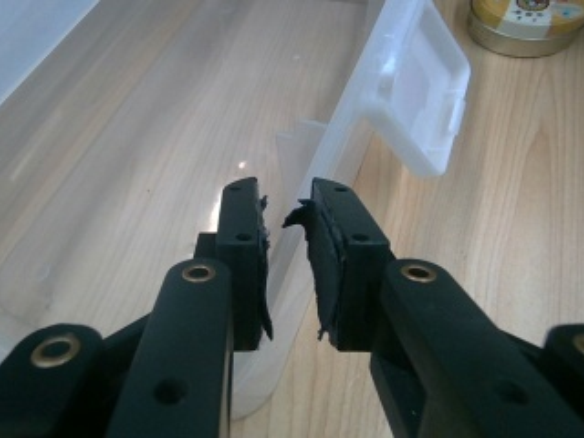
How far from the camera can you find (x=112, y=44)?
12.48 inches

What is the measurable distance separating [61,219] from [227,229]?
192 millimetres

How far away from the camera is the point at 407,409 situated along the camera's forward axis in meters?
0.074

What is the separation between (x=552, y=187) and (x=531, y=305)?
0.070m

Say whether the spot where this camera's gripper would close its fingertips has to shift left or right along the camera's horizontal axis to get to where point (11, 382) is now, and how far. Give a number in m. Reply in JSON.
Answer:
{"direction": "left", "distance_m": 0.040}

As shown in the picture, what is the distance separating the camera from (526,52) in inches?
10.55

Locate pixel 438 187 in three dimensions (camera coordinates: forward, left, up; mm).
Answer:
(228, -81, 18)

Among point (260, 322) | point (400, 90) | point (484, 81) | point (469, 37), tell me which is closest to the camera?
point (260, 322)

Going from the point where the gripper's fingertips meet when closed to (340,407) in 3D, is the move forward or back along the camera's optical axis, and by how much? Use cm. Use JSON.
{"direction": "forward", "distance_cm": 6.3}

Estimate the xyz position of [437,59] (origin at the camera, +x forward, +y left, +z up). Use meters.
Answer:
(0.185, -0.065, 0.072)

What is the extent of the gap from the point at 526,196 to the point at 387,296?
182 millimetres

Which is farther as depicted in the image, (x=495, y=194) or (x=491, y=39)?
(x=491, y=39)

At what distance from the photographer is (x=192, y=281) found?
0.075 m

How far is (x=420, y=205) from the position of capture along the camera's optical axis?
22.3 cm

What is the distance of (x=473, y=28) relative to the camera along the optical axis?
11.11 inches

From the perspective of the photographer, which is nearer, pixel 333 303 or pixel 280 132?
pixel 333 303

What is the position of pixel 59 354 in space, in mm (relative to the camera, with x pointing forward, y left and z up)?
(60, 38, -22)

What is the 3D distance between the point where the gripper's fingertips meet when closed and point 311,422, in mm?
106

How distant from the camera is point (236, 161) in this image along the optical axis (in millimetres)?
246

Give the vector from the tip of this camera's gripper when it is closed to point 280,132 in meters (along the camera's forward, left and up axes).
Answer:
(0.142, 0.008, 0.058)

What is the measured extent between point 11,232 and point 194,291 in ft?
0.732

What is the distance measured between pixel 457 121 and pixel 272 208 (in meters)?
0.103

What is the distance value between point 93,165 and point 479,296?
0.239 meters

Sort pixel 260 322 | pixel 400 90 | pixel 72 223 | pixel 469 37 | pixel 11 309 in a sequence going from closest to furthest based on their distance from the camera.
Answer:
1. pixel 260 322
2. pixel 400 90
3. pixel 11 309
4. pixel 72 223
5. pixel 469 37

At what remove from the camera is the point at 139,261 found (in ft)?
0.708

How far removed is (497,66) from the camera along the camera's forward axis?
27.1 centimetres

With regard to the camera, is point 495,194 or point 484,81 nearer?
point 495,194
